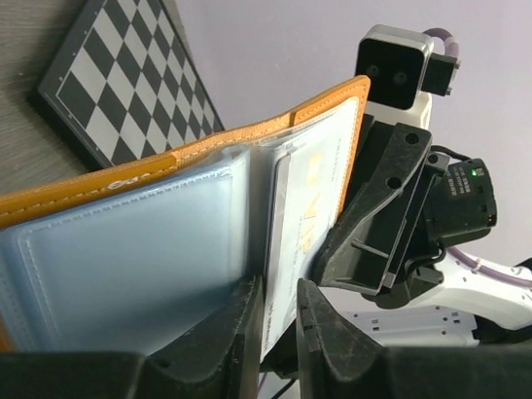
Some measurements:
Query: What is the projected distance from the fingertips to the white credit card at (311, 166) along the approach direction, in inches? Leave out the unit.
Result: 1.2
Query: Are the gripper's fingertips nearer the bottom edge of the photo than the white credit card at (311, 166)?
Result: yes
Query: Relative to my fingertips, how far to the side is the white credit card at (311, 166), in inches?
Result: right: 0.5
